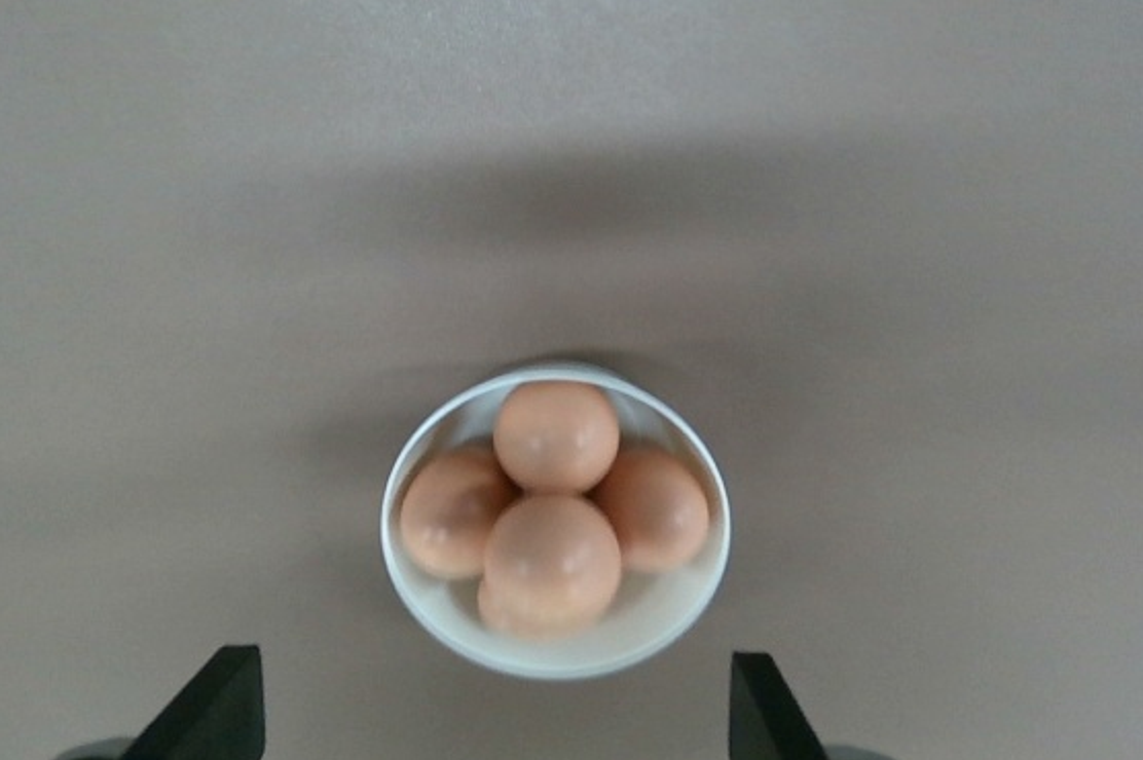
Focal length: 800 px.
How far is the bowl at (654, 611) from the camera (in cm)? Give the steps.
Actual span ≈ 11.9 cm
Edge pixels: (404, 600), (705, 450)
Apparent span = √((705 - 404)² + (600 - 450)²) = 336 px
Distance = focal length × actual span / apparent span = 800 × 11.9 / 336 = 28.3 cm
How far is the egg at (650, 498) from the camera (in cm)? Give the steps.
Actual span ≈ 4.2 cm
Edge pixels: (629, 451), (680, 563)
Apparent span = √((680 - 629)² + (563 - 451)²) = 123 px
Distance = focal length × actual span / apparent span = 800 × 4.2 / 123 = 27.3 cm
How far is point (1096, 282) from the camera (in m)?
0.289
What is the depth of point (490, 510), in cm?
27.0
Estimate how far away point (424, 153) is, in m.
0.276
